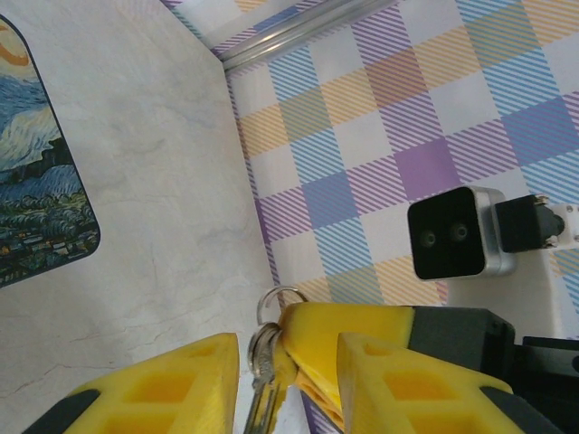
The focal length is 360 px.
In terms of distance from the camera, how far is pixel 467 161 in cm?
58.7

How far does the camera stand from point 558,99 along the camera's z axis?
552 millimetres

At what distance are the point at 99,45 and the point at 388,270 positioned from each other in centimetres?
52.0

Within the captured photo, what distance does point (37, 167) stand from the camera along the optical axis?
0.167 meters

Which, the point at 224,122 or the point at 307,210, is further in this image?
the point at 307,210

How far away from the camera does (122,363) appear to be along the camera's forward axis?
0.271 meters

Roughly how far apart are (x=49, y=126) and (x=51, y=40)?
0.581 feet

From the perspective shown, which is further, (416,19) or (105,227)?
(416,19)

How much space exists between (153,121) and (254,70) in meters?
0.384

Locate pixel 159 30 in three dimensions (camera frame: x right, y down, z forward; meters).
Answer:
(-0.173, -0.261, 0.488)

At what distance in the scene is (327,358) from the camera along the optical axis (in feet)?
0.342

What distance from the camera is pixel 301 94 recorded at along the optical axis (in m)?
0.692

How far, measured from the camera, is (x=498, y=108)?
22.75 inches

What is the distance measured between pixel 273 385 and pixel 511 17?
72.0cm

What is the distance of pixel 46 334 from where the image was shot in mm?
223

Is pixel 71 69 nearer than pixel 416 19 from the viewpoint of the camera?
Yes

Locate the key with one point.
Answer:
(261, 380)

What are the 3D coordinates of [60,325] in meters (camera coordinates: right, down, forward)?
(-0.149, 0.072, 0.234)
